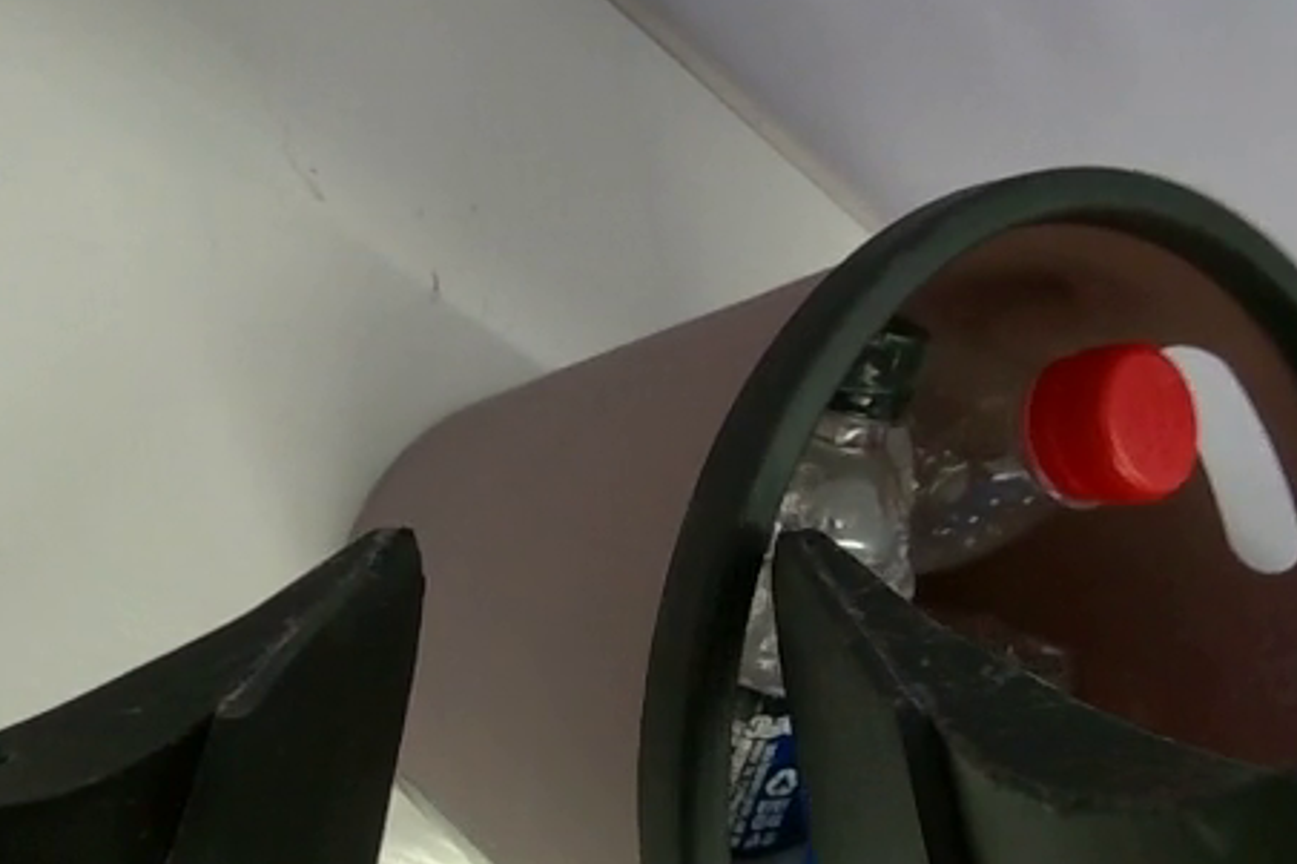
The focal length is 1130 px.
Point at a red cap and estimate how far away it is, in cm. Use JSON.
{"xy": [1109, 414], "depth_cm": 21.7}
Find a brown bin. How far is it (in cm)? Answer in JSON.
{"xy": [586, 512], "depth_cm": 21.5}
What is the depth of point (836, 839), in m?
0.11
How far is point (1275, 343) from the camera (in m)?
0.23
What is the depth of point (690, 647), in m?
0.15
